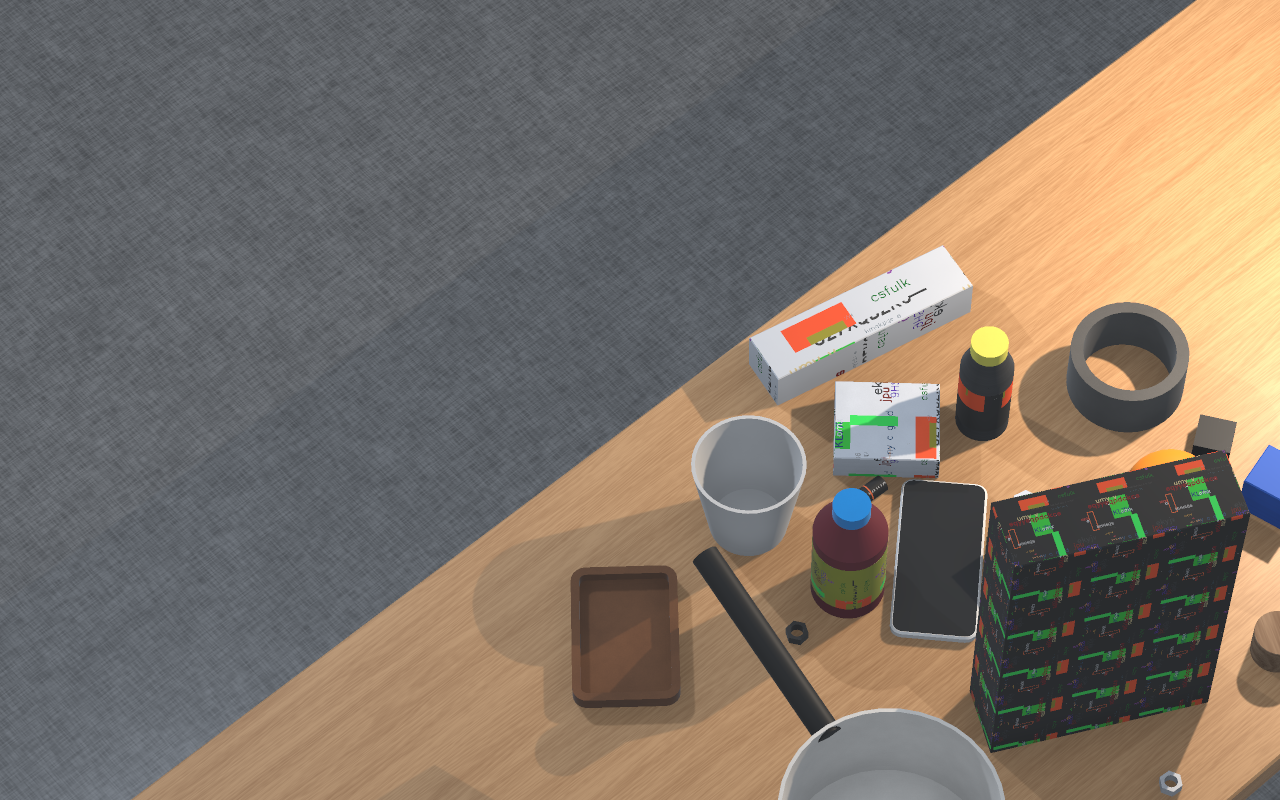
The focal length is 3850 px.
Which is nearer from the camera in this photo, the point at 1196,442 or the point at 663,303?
the point at 1196,442

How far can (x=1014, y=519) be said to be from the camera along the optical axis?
109.05 inches

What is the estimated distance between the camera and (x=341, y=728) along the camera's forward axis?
3.014 metres

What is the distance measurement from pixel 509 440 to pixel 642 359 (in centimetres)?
18.0

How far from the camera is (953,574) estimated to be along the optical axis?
10.070 ft

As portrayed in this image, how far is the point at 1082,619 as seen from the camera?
2.842 metres

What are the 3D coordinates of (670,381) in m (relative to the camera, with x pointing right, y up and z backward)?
(0.034, 0.021, -4.271)

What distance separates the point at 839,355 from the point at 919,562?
194 mm

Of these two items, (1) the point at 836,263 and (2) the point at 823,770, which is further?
(1) the point at 836,263

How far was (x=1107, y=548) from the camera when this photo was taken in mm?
2759

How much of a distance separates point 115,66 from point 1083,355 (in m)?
1.736

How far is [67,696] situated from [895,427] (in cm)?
128.4

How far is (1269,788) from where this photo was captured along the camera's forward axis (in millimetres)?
3987

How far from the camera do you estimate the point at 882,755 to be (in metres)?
2.963

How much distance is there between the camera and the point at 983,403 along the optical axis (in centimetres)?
309.7

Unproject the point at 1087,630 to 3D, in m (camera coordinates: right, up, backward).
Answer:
(0.332, -0.171, -2.858)

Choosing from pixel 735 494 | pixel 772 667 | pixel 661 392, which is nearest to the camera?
pixel 772 667
